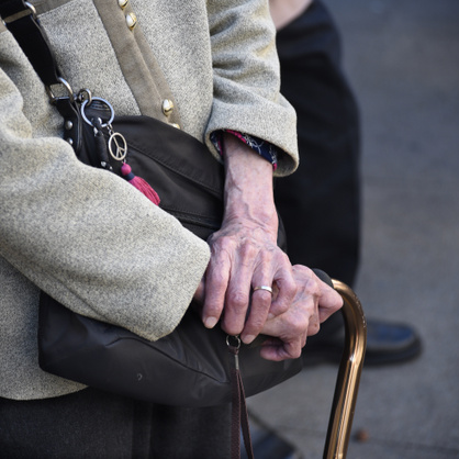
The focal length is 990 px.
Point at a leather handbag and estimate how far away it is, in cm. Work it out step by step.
Position in the image: (190, 342)
Opposite edges: (155, 401), (168, 126)
Apparent span = √((168 - 155)² + (401 - 126)²) = 275 px
Physical span ≈ 26.6 cm
Depth = focal length × physical span / apparent span = 990 × 26.6 / 275 = 95.8 cm
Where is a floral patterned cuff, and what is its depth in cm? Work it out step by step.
Position in the image: (252, 143)
Opposite edges: (212, 133), (277, 154)
Apparent span = √((277 - 212)² + (154 - 133)²) = 68 px
Physical span ≈ 7.2 cm
Depth = focal length × physical span / apparent span = 990 × 7.2 / 68 = 104.8 cm
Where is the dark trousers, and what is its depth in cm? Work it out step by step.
Position in the image: (321, 149)
Opposite edges: (314, 0), (332, 277)
Apparent span = √((332 - 314)² + (277 - 0)²) = 278 px
Physical span ≈ 48.0 cm
Depth = focal length × physical span / apparent span = 990 × 48.0 / 278 = 170.9 cm
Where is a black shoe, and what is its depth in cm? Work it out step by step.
Position in the image: (376, 345)
Opposite edges: (303, 349), (421, 340)
Apparent span = √((421 - 303)² + (349 - 340)²) = 118 px
Physical span ≈ 21.7 cm
Depth = focal length × physical span / apparent span = 990 × 21.7 / 118 = 182.1 cm
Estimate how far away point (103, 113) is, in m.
0.955
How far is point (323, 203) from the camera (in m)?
1.732
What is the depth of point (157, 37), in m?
0.991
